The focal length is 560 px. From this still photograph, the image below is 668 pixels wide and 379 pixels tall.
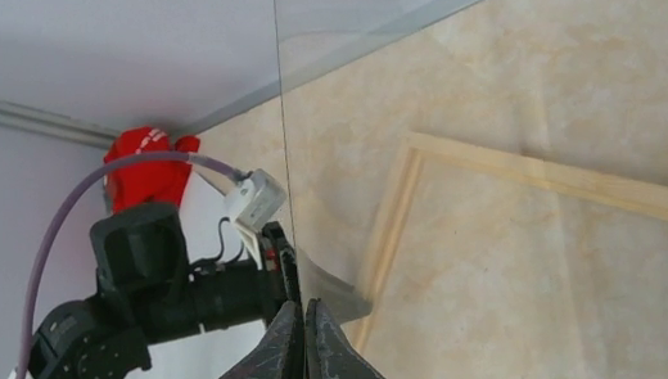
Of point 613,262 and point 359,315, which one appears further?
point 359,315

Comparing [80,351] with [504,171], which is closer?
[80,351]

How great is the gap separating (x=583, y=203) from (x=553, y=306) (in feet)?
0.26

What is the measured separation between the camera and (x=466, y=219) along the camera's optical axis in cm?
48.9

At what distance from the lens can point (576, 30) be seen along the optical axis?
17.69 inches

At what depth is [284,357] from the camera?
0.10 metres

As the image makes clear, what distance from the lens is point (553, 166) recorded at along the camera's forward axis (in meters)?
0.44

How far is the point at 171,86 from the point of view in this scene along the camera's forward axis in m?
0.79

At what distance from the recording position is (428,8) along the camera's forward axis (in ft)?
1.87

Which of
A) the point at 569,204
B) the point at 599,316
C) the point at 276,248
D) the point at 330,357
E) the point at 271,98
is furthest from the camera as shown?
the point at 271,98

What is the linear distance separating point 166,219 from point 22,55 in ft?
1.37

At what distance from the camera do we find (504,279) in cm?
45.2

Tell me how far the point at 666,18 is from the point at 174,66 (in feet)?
1.81

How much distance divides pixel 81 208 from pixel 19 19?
14.70 inches

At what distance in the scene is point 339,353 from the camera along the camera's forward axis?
10.1 cm

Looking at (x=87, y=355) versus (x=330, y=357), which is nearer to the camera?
(x=330, y=357)

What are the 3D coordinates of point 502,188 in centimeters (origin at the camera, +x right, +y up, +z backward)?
(14.1, 0.0, -46.9)

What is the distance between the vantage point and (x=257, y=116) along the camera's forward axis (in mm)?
754

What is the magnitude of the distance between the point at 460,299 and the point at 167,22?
0.44 m

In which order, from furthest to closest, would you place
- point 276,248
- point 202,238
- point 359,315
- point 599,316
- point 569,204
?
point 202,238 > point 359,315 > point 276,248 > point 569,204 > point 599,316

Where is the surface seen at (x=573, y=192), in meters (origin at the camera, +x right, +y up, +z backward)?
(0.182, -0.002, -0.425)

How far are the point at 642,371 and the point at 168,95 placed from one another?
27.06 inches

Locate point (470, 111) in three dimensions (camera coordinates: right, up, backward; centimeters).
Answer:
(12.3, 6.9, -50.8)
